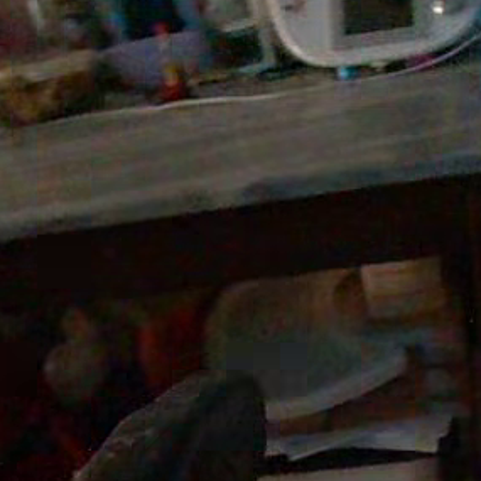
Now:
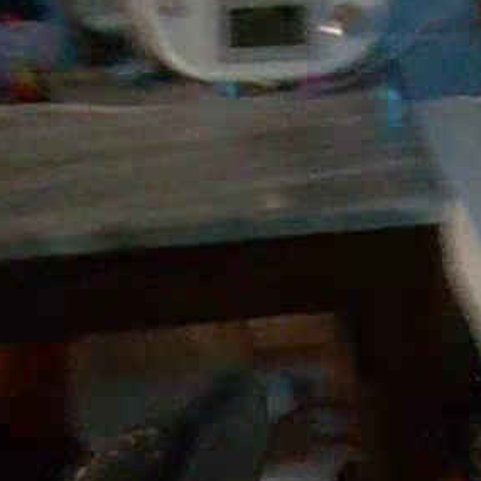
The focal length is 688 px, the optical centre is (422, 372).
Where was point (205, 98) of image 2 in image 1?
[325, 83]
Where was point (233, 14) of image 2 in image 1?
[346, 4]
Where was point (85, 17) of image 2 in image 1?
[218, 25]
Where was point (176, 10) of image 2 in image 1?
[296, 7]
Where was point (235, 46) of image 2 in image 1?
[349, 33]
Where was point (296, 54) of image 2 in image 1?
[404, 35]
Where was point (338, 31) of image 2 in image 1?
[441, 9]
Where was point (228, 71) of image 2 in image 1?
[344, 57]
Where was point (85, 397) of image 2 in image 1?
[223, 364]
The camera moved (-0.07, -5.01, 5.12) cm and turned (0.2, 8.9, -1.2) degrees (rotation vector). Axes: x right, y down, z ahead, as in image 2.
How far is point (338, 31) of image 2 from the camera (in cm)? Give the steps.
Match in image 1: (441, 9)
Lens distortion: small
With the camera's turn undone = (441, 9) rotated by (-0.2, -8.9, 1.2) degrees = (341, 9)
Parallax in y = 9 − 31 = -22 px
Pixels from centre = 9 − 372 = -363 px
Depth = (focal length × move down − pixels from centre × move ahead) ÷ parallax = (688 × (-5.01) − (-363) × 5.12) ÷ (-22) = (-3446.88 − (-1858.56)) ÷ (-22) = -1588.32 ÷ (-22) = 72.2 cm
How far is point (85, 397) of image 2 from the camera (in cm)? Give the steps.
Match in image 1: (223, 364)
Lens distortion: small
With the camera's turn undone = (223, 364) rotated by (-0.2, -8.9, 1.2) degrees = (101, 360)
Parallax in y = 360 − 397 = -37 px
Pixels from centre = 360 − 372 = -12 px
Depth = (focal length × move down − pixels from centre × move ahead) ÷ parallax = (688 × (-5.01) − (-12) × 5.12) ÷ (-37) = (-3446.88 − (-61.44)) ÷ (-37) = -3385.44 ÷ (-37) = 91.5 cm
